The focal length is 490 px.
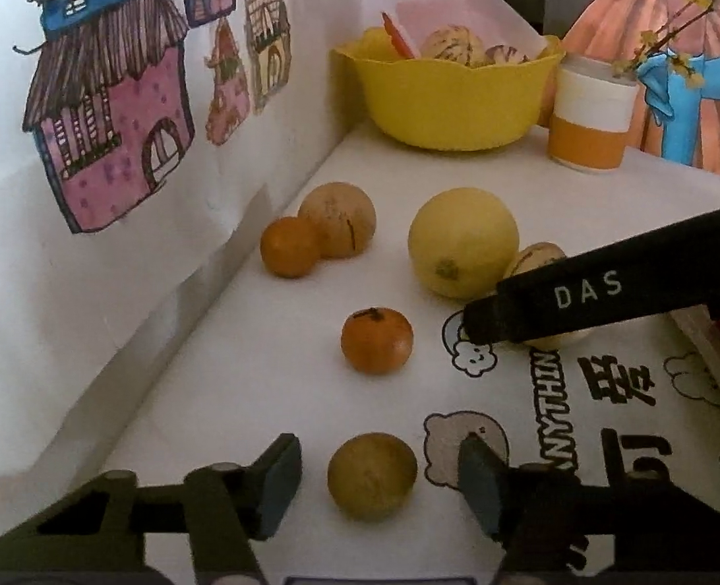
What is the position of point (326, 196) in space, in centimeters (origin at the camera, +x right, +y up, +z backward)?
(-1.9, 5.5, -27.4)

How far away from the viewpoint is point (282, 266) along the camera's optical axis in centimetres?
25.6

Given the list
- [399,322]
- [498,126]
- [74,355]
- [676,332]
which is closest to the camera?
[74,355]

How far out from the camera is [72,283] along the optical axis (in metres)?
0.135

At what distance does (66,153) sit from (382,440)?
0.134 m

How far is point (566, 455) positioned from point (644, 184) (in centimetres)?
35.7

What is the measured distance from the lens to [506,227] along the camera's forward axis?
22.7 cm

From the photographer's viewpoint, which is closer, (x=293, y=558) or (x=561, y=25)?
(x=293, y=558)

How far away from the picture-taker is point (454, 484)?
6.24 inches

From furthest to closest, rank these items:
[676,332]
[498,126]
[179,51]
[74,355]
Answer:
[498,126]
[676,332]
[179,51]
[74,355]

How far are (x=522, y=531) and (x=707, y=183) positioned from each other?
544 mm

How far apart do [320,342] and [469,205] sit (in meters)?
0.096

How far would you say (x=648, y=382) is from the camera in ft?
0.644

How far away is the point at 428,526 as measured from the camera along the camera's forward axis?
0.145 metres

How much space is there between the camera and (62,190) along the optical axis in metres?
0.128

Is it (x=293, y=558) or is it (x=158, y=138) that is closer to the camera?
(x=293, y=558)

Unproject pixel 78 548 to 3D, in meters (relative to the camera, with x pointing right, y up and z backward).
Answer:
(-0.046, -0.040, -0.061)

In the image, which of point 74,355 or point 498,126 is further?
point 498,126

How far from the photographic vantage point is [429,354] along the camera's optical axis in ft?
0.705

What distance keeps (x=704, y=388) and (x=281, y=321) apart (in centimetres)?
21.1

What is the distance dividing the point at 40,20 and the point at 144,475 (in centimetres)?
15.5

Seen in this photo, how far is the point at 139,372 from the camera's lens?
0.620 ft

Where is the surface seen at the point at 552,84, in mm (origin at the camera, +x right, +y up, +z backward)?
(184, 205, -418)
